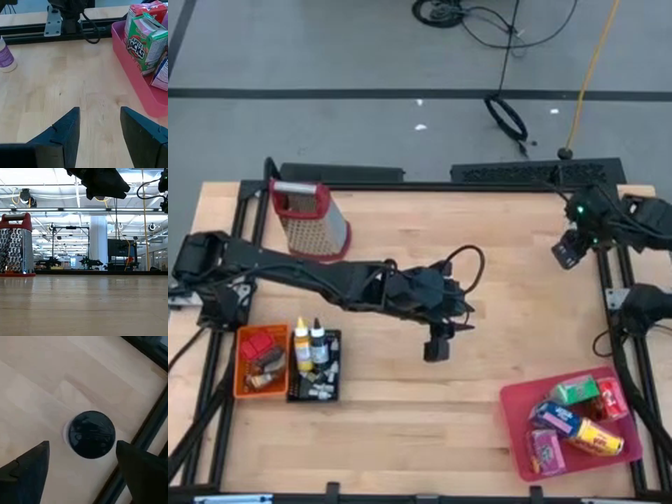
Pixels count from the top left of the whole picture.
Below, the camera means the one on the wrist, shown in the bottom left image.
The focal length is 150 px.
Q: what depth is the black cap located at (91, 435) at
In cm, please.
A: 14.0 cm
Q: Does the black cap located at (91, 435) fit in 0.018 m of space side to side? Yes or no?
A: no
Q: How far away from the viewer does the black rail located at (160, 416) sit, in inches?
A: 10.0 in
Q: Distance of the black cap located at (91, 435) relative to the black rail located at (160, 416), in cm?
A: 17.7 cm
